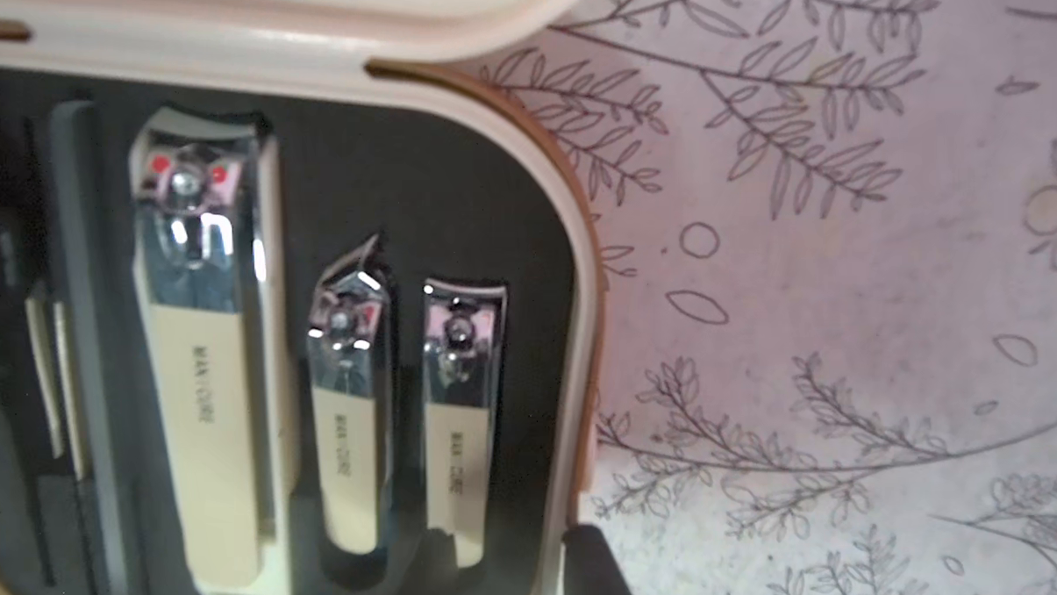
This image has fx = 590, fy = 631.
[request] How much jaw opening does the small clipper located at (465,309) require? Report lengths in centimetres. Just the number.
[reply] 1.1
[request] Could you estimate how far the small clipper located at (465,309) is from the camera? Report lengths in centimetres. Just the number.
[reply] 9.0
